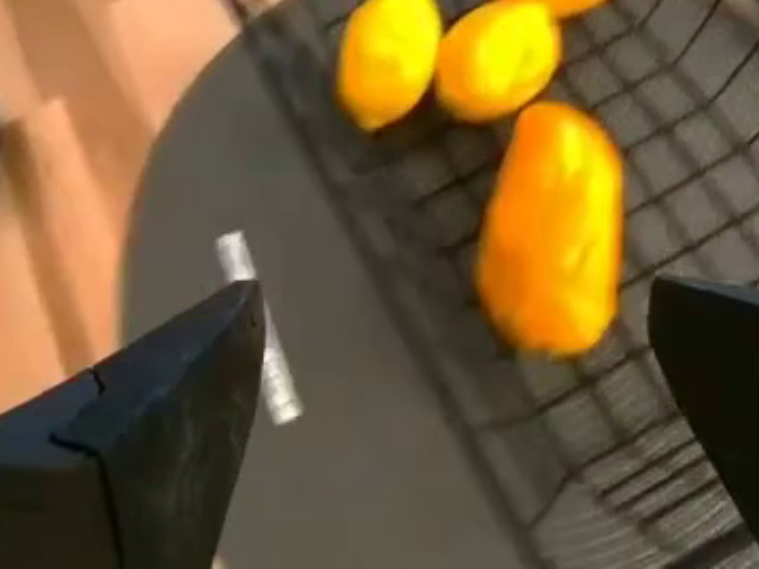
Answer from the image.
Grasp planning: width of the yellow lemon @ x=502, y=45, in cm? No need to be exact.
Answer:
6 cm
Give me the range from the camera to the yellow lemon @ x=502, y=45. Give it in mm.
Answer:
325 mm
